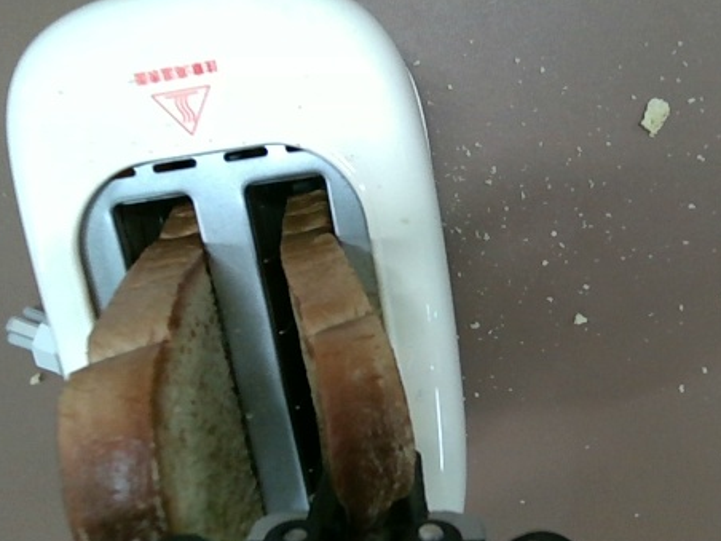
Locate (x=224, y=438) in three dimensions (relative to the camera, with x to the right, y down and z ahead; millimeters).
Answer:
(-40, 49, 188)

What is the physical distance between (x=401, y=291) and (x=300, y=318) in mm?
51

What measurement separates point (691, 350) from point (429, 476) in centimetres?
23.0

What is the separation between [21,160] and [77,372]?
0.08 metres

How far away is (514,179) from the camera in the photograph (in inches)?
13.31

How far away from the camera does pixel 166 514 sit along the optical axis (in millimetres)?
135

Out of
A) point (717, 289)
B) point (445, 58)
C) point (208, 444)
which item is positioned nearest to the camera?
point (208, 444)

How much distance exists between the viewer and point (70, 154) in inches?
7.35

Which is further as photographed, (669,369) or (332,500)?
(669,369)

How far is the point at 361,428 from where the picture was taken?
0.427 ft

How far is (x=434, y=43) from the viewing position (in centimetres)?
32.3

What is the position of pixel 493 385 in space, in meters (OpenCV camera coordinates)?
(0.081, 0.069, 0.370)

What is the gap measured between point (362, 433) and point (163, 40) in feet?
0.41

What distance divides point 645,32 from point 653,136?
0.06 metres

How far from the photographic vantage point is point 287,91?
0.590 ft

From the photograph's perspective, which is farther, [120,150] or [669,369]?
[669,369]

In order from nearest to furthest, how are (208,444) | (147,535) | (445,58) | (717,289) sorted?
(147,535) < (208,444) < (445,58) < (717,289)

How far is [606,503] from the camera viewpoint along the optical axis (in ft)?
1.27

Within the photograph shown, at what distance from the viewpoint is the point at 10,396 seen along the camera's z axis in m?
0.39

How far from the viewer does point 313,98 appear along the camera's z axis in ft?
0.59

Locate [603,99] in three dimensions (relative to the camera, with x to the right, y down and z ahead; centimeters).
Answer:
(13.3, -9.3, 32.4)

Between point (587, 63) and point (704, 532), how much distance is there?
0.31 metres

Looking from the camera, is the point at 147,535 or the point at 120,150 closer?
the point at 147,535
